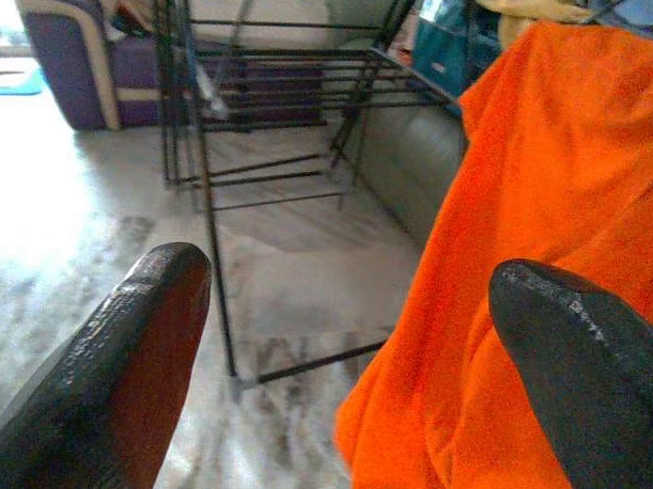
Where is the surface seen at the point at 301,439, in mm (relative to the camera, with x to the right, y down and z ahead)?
(-47, 377, 826)

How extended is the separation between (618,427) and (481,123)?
317 millimetres

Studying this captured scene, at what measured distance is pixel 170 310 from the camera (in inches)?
2.94

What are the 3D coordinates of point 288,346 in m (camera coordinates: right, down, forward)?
(-0.088, 0.233, 0.980)

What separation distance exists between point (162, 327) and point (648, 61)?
11.58 inches

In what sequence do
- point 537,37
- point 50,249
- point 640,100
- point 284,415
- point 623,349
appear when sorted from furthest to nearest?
point 50,249, point 284,415, point 537,37, point 640,100, point 623,349

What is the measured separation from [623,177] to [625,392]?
0.224m

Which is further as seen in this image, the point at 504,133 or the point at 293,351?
the point at 293,351

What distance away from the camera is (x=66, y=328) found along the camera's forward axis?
0.950 m

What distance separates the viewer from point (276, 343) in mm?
983

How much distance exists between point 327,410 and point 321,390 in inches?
1.84

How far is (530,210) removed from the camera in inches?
11.52

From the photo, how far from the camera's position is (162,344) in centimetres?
7.1

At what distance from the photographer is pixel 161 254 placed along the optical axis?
8.5 cm

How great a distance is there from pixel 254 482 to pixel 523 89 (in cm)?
74.8

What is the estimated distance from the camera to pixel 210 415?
0.840 m

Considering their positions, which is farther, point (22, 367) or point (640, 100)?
point (22, 367)

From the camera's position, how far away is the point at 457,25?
985 millimetres

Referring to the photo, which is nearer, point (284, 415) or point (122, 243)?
point (284, 415)

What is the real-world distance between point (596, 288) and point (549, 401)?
22 millimetres

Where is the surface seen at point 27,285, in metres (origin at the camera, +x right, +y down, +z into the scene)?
(-0.723, 0.100, 1.031)

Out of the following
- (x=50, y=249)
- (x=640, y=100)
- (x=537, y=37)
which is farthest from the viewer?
(x=50, y=249)

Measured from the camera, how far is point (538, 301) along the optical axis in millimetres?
82
